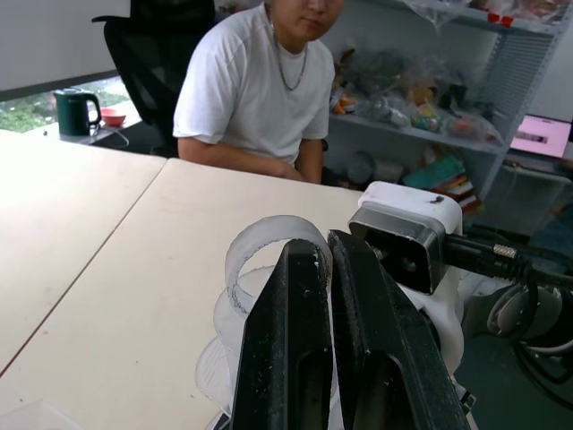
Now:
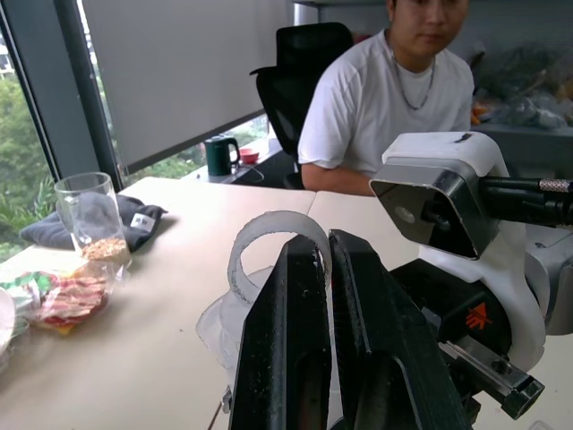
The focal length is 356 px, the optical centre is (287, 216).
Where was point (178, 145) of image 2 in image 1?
[14, 91]
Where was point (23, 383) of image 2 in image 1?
out of view
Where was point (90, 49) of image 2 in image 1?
out of view
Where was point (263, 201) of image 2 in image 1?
[107, 162]
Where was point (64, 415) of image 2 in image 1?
out of view
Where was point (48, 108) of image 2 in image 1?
out of view
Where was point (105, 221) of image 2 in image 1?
out of view
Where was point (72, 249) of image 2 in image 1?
out of view
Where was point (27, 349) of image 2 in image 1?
out of view
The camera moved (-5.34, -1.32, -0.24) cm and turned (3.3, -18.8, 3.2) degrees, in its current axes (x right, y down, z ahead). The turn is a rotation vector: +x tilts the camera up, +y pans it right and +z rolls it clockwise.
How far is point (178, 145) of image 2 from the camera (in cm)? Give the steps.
In image 1: (14, 91)
Lens distortion: too large to triangulate
Depth ≈ 115.6 cm
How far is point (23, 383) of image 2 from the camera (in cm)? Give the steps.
In image 1: out of view, so can't triangulate
Depth ≈ 31.8 cm
